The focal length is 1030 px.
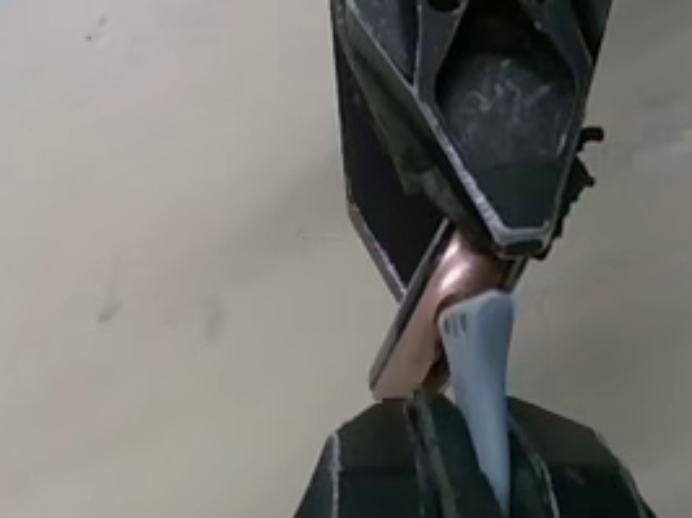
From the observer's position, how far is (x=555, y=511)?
0.07m

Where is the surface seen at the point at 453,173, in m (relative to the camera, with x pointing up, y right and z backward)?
(0.008, 0.010, -0.095)

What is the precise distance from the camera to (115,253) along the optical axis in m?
0.37

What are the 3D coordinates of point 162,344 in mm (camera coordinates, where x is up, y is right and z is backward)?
(-27, -57, -313)

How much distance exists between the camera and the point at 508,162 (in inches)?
3.72

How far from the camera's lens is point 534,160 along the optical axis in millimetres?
95

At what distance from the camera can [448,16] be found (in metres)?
0.10

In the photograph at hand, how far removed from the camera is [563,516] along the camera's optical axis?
0.07 metres

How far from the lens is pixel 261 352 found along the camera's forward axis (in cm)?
28.2

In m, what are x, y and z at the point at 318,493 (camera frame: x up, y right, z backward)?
(-0.017, -0.002, -0.073)

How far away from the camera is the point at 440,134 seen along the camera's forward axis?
9.6 cm

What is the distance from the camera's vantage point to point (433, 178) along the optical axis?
99 millimetres
